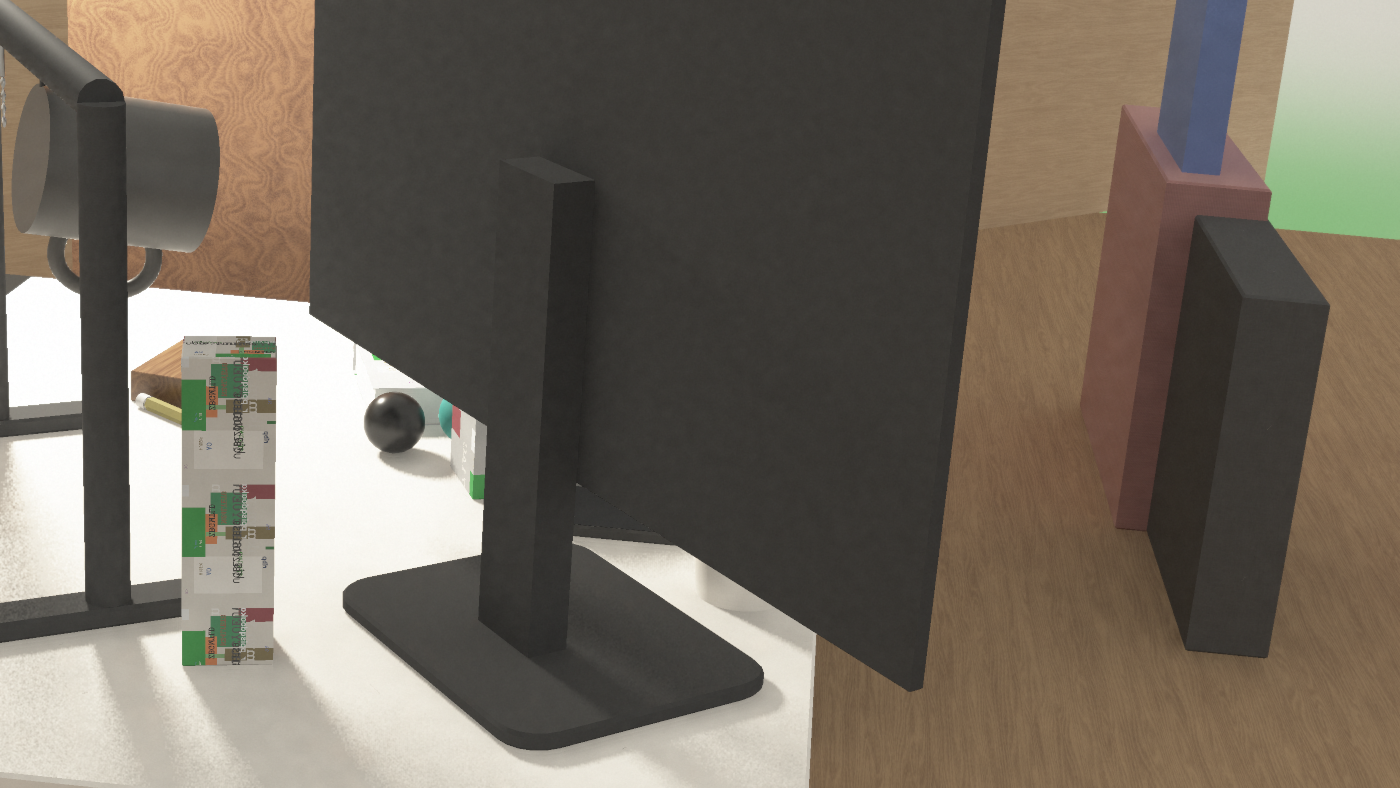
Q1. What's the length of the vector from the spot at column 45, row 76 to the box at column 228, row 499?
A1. about 0.8 ft

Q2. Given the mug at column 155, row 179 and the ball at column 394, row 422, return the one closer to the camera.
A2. the mug

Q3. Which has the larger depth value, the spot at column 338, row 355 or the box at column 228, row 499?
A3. the spot at column 338, row 355

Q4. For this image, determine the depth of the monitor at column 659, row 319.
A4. about 3.6 ft

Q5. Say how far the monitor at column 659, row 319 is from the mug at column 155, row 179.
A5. about 1.1 ft

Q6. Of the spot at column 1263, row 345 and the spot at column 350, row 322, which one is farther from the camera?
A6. the spot at column 1263, row 345

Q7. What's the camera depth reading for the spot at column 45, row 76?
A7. about 3.9 ft

